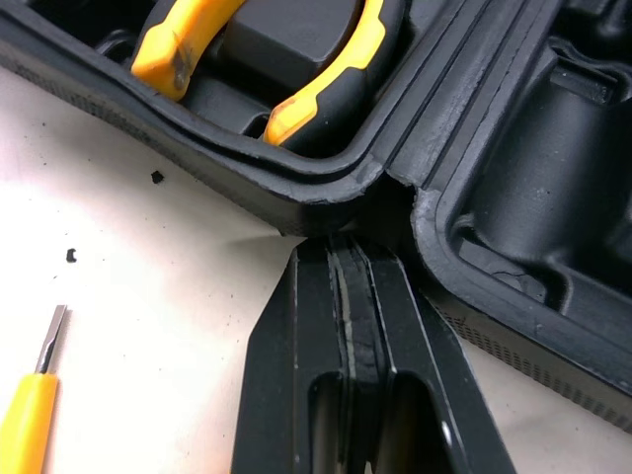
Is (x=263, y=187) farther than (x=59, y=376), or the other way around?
(x=59, y=376)

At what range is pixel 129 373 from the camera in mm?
93

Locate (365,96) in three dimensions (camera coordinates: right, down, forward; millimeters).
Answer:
(11, -31, 87)

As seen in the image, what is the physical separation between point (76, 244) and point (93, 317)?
2.1 centimetres

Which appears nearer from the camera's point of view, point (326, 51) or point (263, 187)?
point (263, 187)

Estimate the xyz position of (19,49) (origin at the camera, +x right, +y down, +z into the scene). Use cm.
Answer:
(-5.9, -3.7, 7.6)

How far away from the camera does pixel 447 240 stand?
0.07 metres

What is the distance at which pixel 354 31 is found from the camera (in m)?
0.09

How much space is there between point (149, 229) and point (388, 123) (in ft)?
0.23

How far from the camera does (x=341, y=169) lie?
68 millimetres

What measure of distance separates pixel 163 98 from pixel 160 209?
4.4 cm

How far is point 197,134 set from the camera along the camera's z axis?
0.224 ft

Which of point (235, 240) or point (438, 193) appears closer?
point (438, 193)

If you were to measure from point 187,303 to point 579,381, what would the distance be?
0.286 feet

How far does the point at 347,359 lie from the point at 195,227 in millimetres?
65

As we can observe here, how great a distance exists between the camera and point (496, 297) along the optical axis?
0.218 feet

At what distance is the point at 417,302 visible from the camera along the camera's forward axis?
0.217 ft

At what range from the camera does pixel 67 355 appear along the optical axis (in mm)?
93

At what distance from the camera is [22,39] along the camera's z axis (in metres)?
0.07

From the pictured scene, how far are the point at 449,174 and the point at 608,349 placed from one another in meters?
0.04

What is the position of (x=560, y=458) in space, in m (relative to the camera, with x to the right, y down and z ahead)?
(0.058, 0.053, 0.090)
